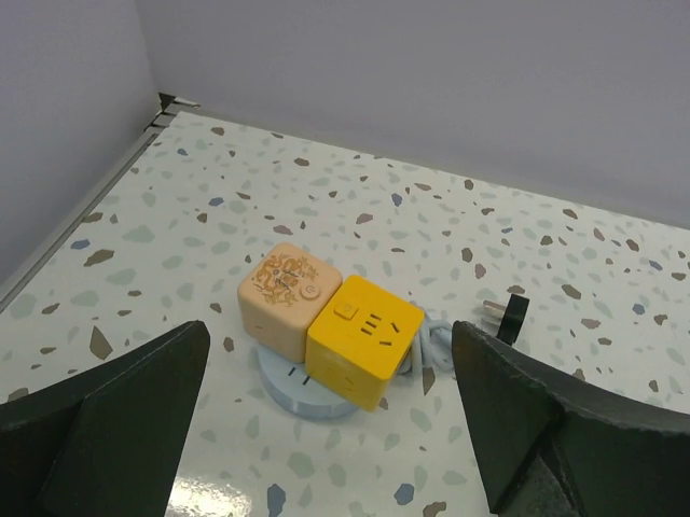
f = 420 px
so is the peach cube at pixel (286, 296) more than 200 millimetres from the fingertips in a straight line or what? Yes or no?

No

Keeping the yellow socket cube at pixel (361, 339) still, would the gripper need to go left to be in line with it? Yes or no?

No

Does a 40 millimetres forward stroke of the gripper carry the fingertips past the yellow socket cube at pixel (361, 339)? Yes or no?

No

